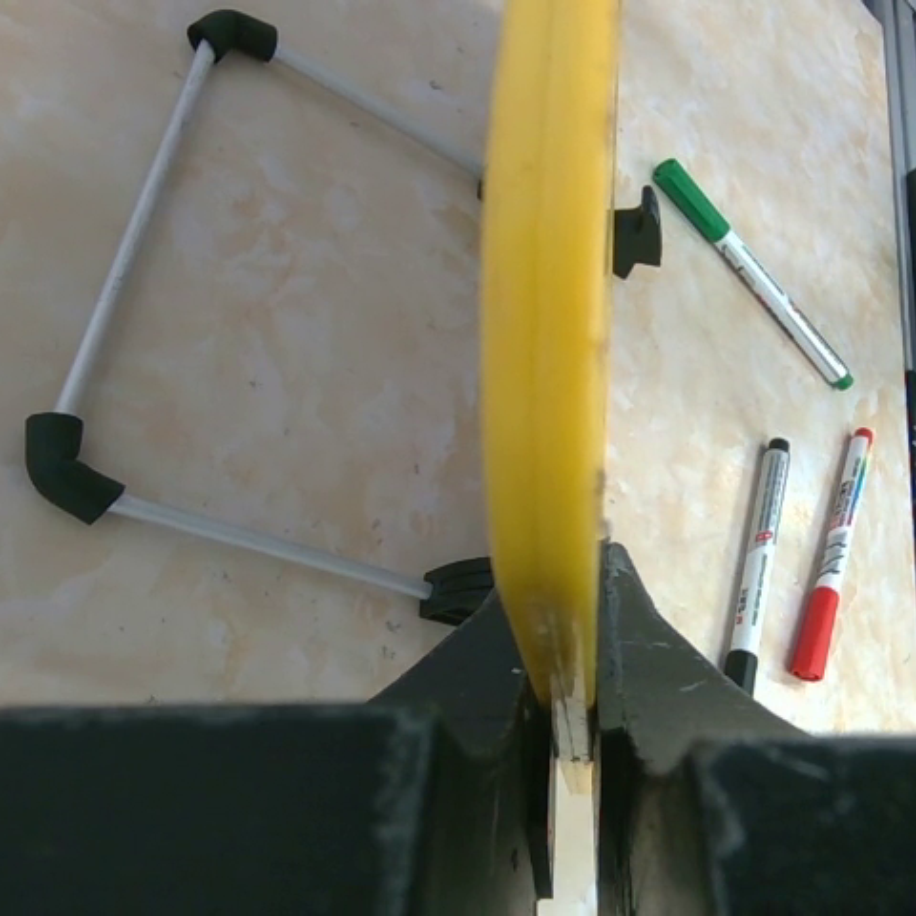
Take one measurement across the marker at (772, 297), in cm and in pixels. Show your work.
Actual size ~ 14.3 cm
Endpoints: (660, 164), (848, 387)
Size in pixels = sqrt((848 - 660)**2 + (387 - 164)**2) = 292 px
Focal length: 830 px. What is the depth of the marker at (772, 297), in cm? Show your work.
Distance = focal length * actual size / size in pixels = 830 * 14.3 / 292 = 40.6 cm
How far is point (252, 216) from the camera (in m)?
0.231
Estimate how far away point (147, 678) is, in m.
0.180
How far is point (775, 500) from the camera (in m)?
0.335
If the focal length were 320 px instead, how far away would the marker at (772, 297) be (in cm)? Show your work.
Distance = focal length * actual size / size in pixels = 320 * 14.3 / 292 = 15.7 cm
